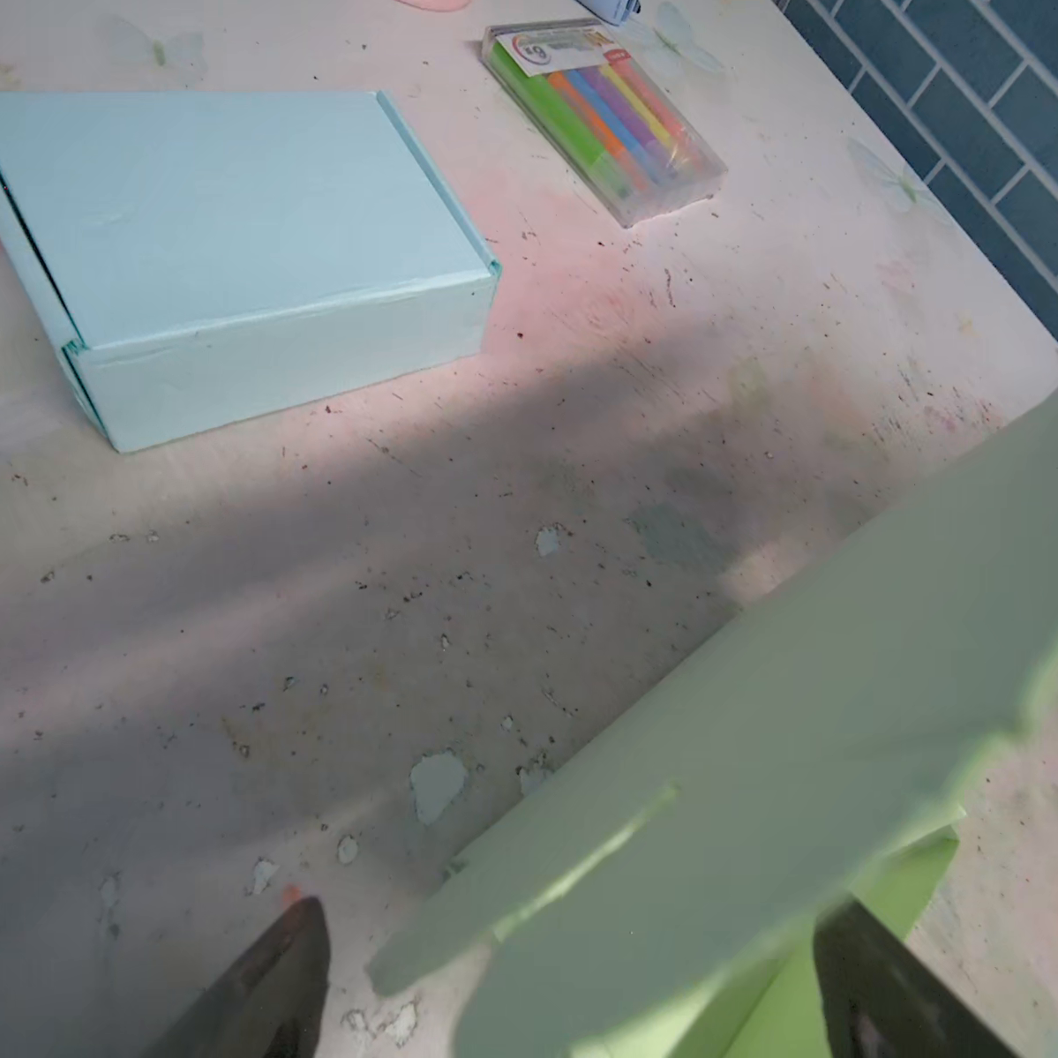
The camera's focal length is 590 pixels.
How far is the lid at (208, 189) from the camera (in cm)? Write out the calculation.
Physical size ~ 14.0 cm
Endpoints: (24, 223), (412, 152)
Apparent size = sqrt((412 - 24)**2 + (223 - 152)**2) = 394 px
Distance = focal length * physical size / apparent size = 590 * 14.0 / 394 = 21.0 cm
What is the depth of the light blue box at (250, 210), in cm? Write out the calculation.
Physical size ~ 15.4 cm
Endpoints: (19, 275), (430, 161)
Apparent size = sqrt((430 - 19)**2 + (275 - 161)**2) = 427 px
Distance = focal length * physical size / apparent size = 590 * 15.4 / 427 = 21.3 cm
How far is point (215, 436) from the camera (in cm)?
22.0
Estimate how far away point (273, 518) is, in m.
0.22
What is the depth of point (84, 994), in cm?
15.1
